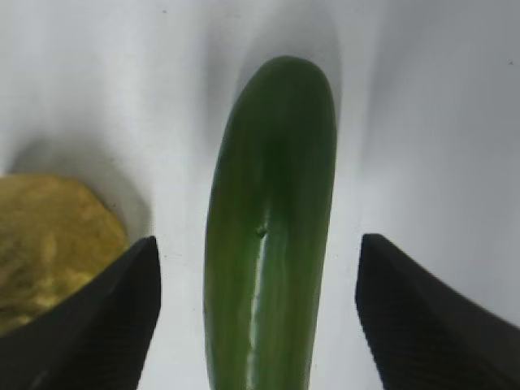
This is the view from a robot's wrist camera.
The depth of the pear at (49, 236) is 14.1 cm.
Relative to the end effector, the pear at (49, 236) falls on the left.
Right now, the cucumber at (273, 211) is 2.0 cm from the gripper tips.
